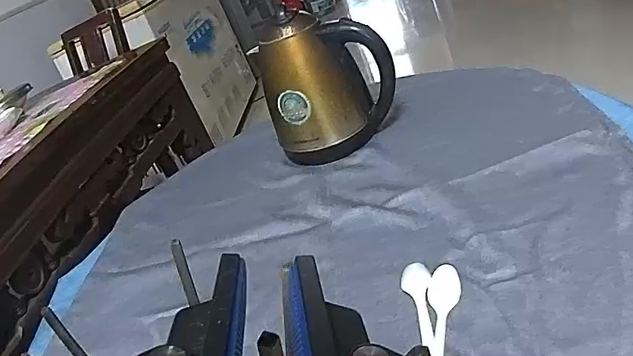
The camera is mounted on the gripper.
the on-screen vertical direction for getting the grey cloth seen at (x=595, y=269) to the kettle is up
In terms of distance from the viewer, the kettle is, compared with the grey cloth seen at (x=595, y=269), farther.
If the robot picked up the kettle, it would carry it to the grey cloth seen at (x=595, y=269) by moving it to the right in the frame.
